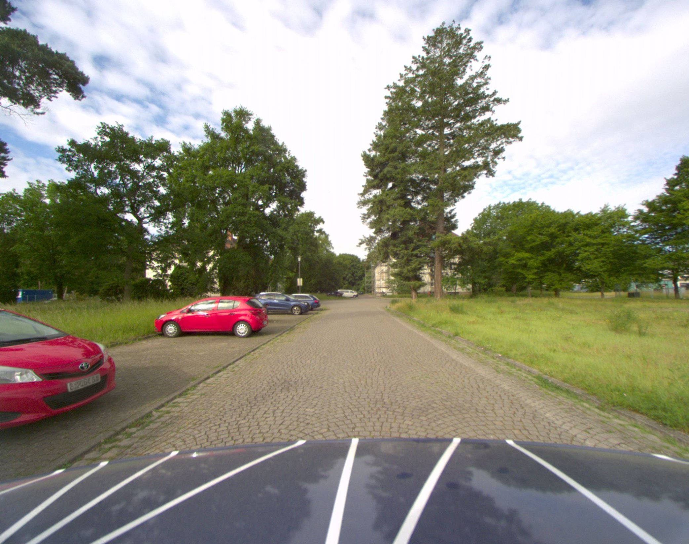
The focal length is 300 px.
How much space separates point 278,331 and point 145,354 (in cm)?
529

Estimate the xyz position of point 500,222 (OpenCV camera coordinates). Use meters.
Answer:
(27.62, -8.63, 52.27)

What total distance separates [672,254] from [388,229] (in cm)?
2297

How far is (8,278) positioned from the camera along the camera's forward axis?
39054 mm

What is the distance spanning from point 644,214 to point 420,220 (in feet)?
66.1

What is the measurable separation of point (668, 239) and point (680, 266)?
7.63 feet

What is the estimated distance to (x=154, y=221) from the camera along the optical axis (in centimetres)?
3405

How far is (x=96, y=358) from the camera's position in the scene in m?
4.56

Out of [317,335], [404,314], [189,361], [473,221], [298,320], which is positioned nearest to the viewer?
[189,361]

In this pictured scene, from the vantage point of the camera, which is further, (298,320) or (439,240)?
(439,240)

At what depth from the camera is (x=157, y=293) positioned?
39.3 metres

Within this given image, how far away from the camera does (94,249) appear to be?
2794 centimetres

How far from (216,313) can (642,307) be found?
979 inches

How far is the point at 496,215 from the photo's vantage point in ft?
176

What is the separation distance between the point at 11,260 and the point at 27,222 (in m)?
6.03

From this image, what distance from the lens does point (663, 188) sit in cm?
2361

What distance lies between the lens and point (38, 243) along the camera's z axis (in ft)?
129

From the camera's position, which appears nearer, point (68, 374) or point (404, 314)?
point (68, 374)

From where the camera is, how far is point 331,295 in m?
59.3

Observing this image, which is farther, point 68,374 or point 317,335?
point 317,335

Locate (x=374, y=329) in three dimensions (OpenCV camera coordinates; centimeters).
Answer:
(129, 245, 1264)

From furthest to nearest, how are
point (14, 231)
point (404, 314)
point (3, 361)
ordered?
point (14, 231)
point (404, 314)
point (3, 361)

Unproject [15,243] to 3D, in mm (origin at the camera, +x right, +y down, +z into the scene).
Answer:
(-41468, -3416, 39935)
